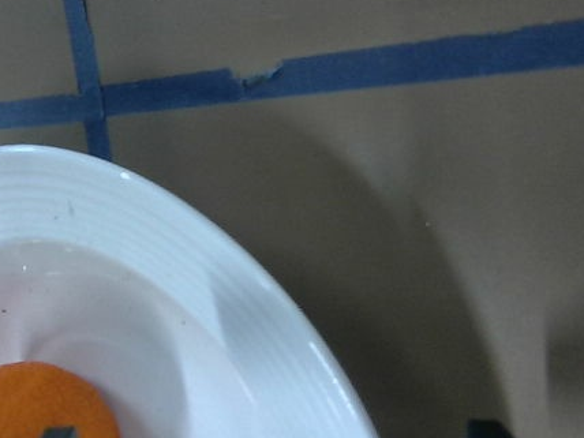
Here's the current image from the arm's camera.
### Sliding the white round plate at 29,250 straight sideways out of the frame, which way is the longer trip, left or right?
1) right
2) left
1

### Swinging the camera right or left: which one points it more at the white round plate at 29,250?
1) left
2) right
1

